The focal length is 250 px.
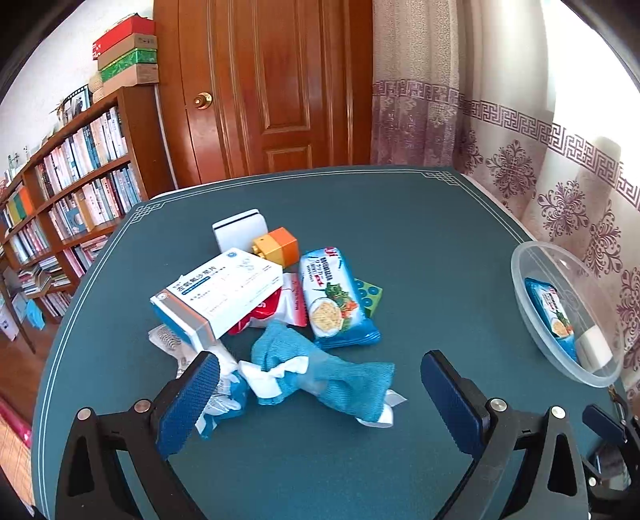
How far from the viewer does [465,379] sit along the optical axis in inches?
3.13

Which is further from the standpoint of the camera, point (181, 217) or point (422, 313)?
point (181, 217)

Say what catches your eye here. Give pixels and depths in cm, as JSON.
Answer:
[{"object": "white case", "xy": [240, 232], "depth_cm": 26.5}, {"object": "green brick", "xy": [368, 294], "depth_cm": 22.5}, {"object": "orange block", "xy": [278, 248], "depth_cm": 25.0}, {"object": "wooden door", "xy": [272, 88], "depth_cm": 69.3}, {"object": "blue noodle packet", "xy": [334, 302], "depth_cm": 19.9}, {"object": "blue cloth", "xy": [320, 374], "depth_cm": 15.2}]

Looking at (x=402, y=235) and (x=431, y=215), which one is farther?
(x=431, y=215)

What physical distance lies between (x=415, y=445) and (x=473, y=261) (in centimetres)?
23.4

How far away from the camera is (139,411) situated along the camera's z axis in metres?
0.057

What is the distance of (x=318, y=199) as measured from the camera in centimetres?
38.3

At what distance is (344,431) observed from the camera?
0.154 m

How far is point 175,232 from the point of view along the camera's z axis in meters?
0.343

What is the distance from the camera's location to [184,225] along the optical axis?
1.159 feet

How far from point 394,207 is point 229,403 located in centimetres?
34.7

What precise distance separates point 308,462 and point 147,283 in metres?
0.283

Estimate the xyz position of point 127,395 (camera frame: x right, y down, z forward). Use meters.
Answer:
(-0.187, 0.109, 0.161)

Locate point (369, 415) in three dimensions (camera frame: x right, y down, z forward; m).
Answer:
(0.029, 0.081, 0.132)

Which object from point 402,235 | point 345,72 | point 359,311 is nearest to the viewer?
point 359,311

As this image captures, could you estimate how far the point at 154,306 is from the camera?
16.2cm

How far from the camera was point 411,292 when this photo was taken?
0.244 metres

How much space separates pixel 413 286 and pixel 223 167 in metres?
0.930
